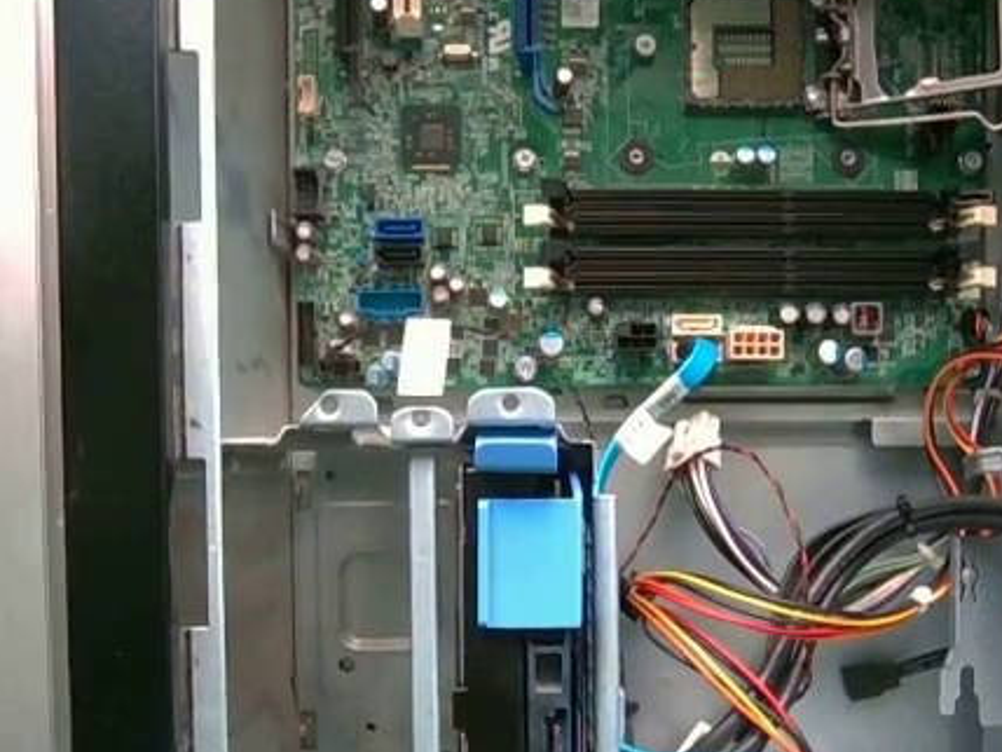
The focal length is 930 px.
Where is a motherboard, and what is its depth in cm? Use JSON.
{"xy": [572, 148], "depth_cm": 32.3}
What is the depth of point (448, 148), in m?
0.322
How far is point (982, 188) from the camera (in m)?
0.325
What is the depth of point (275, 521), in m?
0.314
